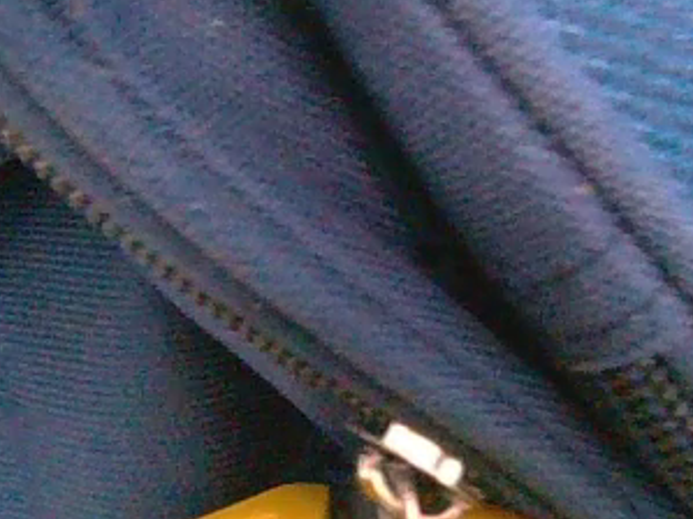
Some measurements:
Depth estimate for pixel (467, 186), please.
7.0 centimetres

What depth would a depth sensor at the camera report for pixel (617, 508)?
7.6 centimetres

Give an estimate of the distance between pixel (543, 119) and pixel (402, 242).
1.6 centimetres

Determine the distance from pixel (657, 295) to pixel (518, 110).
1.8 centimetres

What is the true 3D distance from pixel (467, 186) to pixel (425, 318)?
1.1 centimetres

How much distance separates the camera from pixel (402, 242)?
7.5 centimetres

